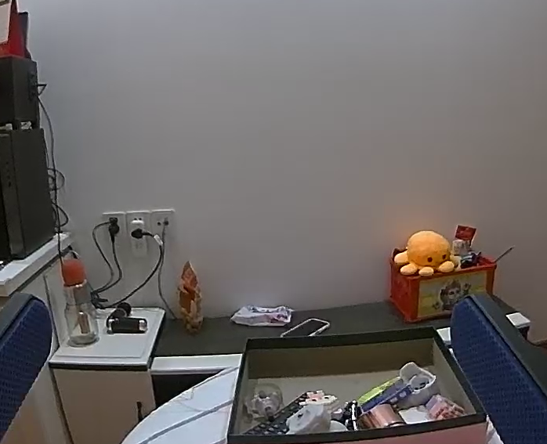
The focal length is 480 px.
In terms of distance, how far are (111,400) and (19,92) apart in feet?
3.053

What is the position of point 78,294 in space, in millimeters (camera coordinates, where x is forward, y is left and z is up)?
(1312, 557, -223)

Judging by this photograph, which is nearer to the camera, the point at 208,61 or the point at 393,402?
the point at 393,402

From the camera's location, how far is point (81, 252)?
61.48 inches

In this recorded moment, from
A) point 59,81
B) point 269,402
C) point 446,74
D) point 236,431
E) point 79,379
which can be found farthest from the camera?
point 446,74

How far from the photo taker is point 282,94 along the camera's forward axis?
4.995ft

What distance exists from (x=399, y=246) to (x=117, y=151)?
3.331 ft

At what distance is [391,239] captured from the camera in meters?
1.660

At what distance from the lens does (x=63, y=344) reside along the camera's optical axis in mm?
1337

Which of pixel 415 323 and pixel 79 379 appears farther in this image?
pixel 415 323

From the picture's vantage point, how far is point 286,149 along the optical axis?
156.0 centimetres

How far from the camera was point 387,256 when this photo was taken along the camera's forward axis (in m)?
1.671

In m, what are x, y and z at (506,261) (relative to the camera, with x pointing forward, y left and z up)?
(1.733, -0.908, -0.178)

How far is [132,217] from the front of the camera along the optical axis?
1.555 metres

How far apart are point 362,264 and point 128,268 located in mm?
801

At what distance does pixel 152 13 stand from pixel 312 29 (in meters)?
0.529

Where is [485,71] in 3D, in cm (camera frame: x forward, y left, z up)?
(157.6, -77.9, 52.2)

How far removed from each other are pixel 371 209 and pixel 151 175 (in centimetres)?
74.6

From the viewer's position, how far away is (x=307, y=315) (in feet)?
5.336

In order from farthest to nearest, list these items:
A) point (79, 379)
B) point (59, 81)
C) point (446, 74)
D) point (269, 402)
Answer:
point (446, 74) → point (59, 81) → point (79, 379) → point (269, 402)

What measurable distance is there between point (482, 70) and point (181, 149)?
1104 millimetres

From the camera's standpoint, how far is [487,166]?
164.6cm

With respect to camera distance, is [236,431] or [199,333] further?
[199,333]
